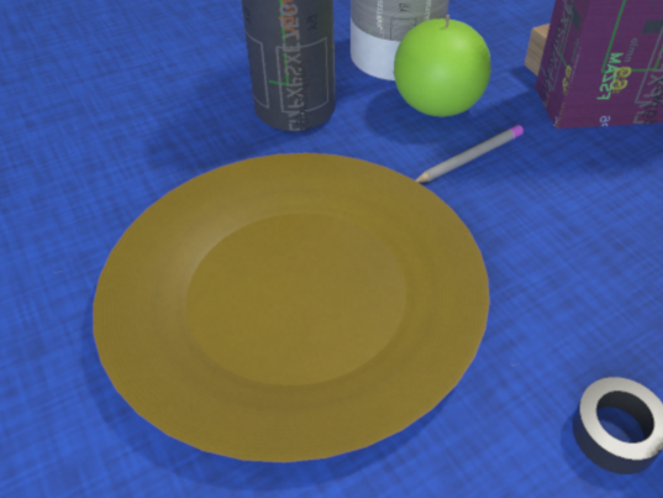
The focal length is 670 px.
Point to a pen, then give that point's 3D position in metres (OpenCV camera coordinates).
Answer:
(471, 155), at (0.111, -0.075, 0.525)

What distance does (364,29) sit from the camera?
58.6 centimetres

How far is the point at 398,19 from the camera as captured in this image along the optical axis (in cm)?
56.3

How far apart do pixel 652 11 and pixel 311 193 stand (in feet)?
0.948

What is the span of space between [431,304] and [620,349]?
0.122 meters

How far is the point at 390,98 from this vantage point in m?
0.589

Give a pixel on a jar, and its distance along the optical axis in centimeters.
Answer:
[288,24], 48.0 centimeters

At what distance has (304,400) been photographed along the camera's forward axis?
383 mm

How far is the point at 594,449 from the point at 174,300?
264 millimetres

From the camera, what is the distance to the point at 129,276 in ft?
1.445

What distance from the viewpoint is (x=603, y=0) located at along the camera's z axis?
47.1cm

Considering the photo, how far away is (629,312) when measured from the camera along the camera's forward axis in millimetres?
427

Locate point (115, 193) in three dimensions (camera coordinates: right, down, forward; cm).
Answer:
(-15.8, -4.1, 51.3)

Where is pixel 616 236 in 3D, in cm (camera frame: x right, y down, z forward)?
(20.7, -0.9, 47.2)

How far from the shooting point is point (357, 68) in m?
0.621
